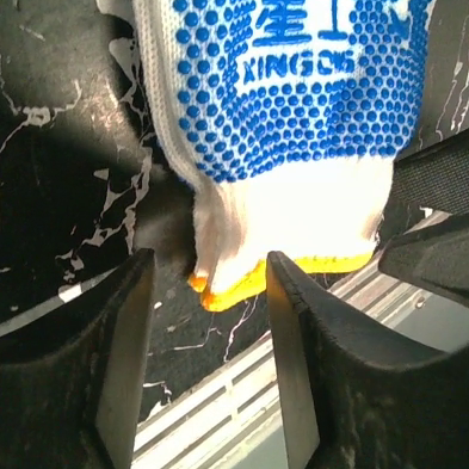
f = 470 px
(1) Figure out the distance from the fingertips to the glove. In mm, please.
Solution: 75
